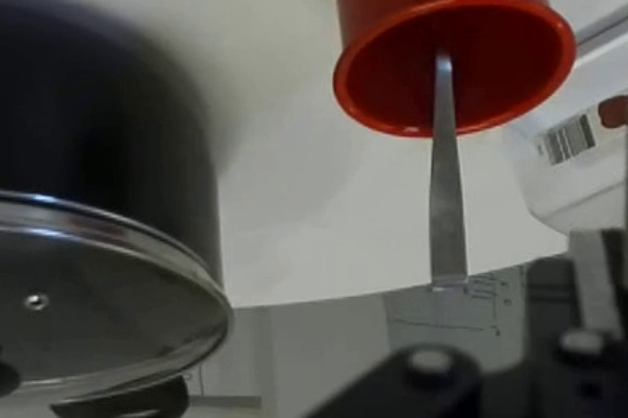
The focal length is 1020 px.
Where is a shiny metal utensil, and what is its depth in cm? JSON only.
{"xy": [447, 167], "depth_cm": 41.4}
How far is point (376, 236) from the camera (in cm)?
66.9
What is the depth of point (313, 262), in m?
0.69
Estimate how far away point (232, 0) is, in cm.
44.4
